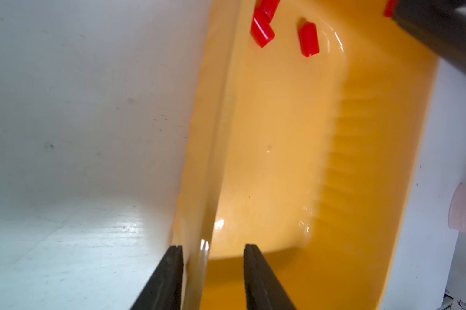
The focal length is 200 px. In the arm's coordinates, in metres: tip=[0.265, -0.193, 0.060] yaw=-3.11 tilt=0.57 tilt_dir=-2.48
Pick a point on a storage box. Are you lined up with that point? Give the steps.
Storage box: at (274, 149)
Where the gripper would land: (181, 210)
Error right in the image ≈ 0.077 m
Error up in the image ≈ 0.033 m
Image right, in the arm's axes = (cos(yaw), sin(yaw)) = (cos(-3.11), sin(-3.11)) = (-1.000, -0.032)
Image up, in the arm's axes = (-sin(yaw), cos(yaw)) = (0.032, -1.000)
Move = error right × image right + error up × image up = 0.077 × (-1.000, -0.032) + 0.033 × (0.032, -1.000) = (-0.076, -0.035) m
Goal = tip + move = (0.265, -0.193) + (-0.076, -0.035) = (0.189, -0.228) m
Distance to move = √((-0.076)² + (-0.035)²) = 0.084 m
Lined up (within 0.02 m)? 0.084 ≥ 0.02, so no
